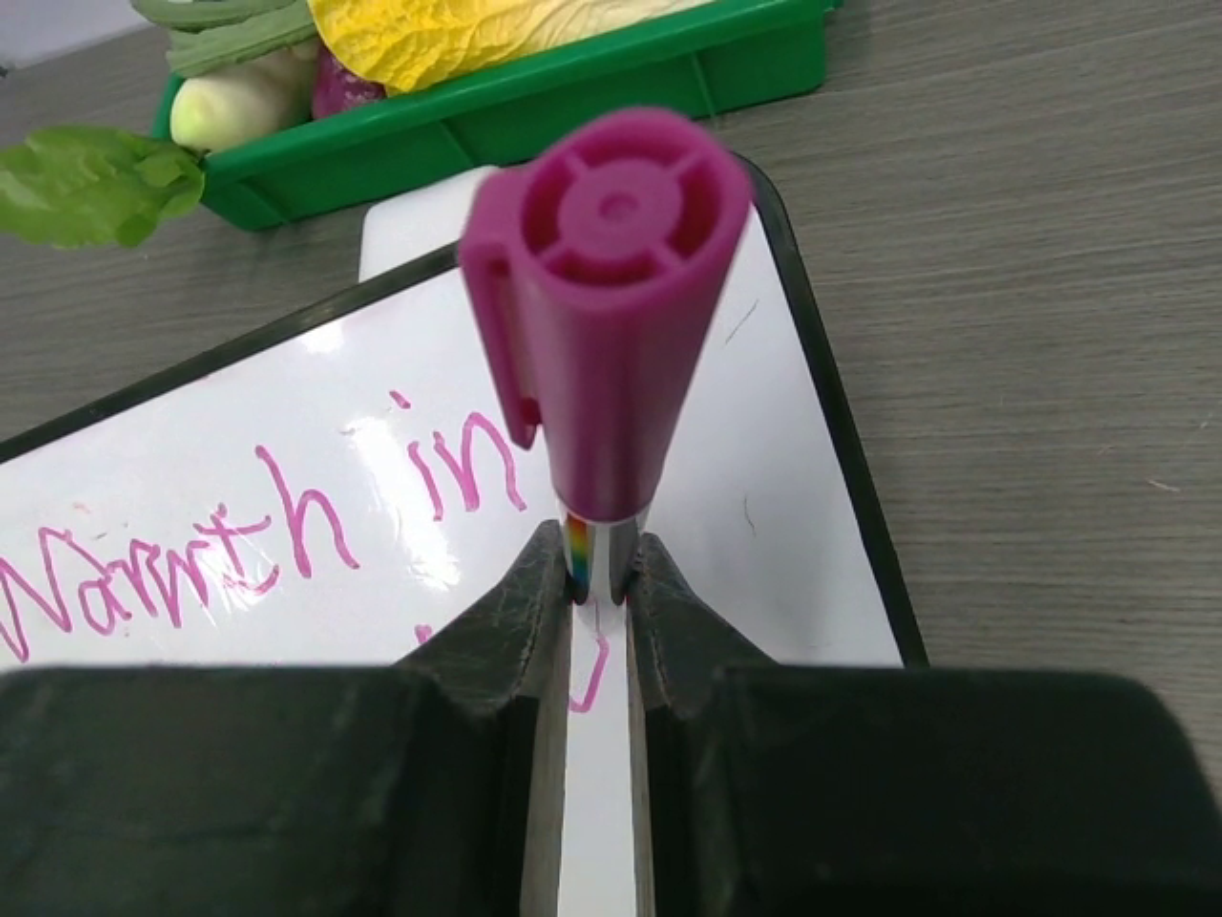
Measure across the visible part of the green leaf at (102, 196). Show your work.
True size ≈ 5.6 cm
Edge pixels: (102, 128), (102, 243)
Size in the image = 243 - 128 = 115 px
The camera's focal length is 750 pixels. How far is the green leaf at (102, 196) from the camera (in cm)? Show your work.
Distance = focal length × true size / size in the image = 750 × 5.6 / 115 = 36.5 cm
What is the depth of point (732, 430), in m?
0.172
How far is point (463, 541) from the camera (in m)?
0.192
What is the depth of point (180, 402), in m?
0.199
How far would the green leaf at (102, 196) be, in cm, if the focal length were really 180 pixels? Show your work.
Distance = focal length × true size / size in the image = 180 × 5.6 / 115 = 8.8 cm
